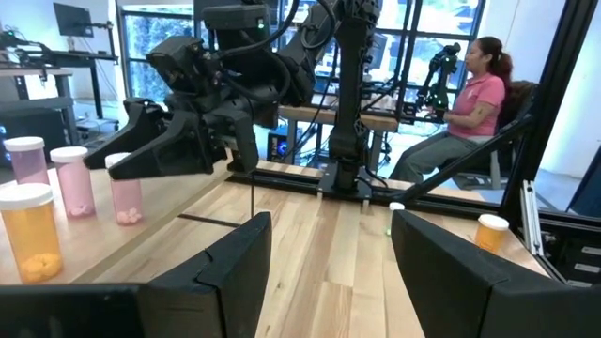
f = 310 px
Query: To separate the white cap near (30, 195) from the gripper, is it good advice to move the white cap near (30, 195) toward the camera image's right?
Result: No.
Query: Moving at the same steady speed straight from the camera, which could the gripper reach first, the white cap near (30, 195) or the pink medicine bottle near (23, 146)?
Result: The white cap.
